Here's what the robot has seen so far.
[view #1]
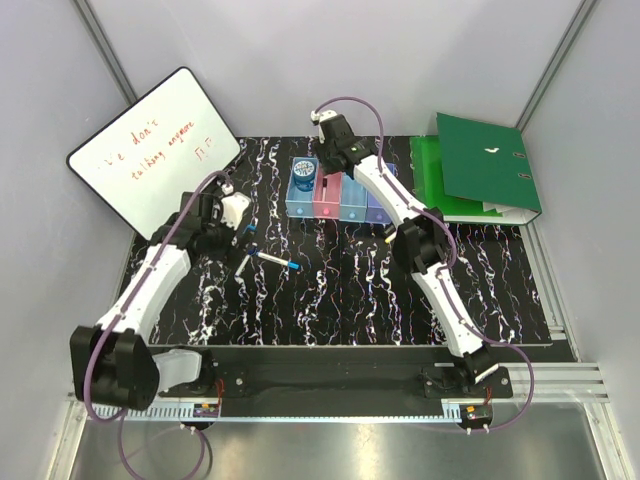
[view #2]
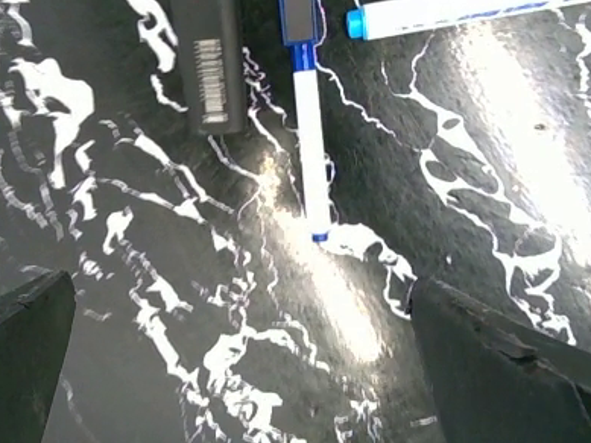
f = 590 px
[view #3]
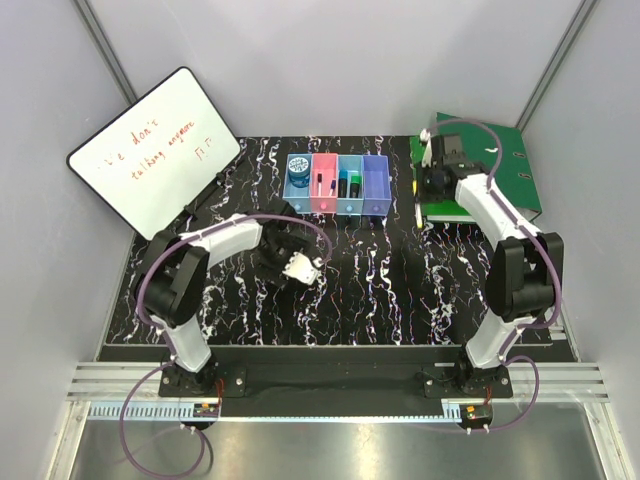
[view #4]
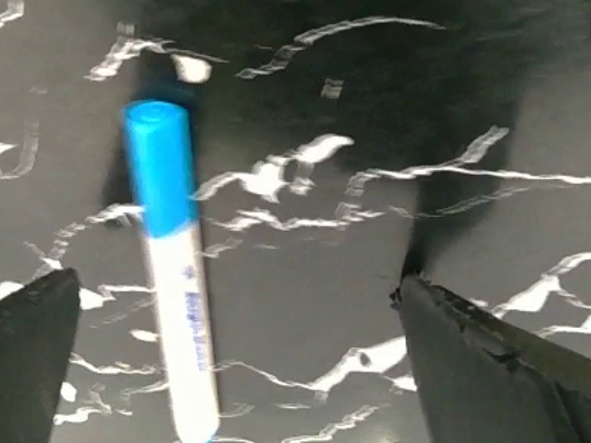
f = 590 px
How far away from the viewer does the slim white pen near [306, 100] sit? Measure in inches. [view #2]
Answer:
9.4 inches
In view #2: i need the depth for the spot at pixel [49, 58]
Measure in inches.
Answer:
9.8 inches
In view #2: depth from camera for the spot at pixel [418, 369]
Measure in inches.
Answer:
10.7 inches
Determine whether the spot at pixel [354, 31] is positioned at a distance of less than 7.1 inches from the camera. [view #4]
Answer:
Yes
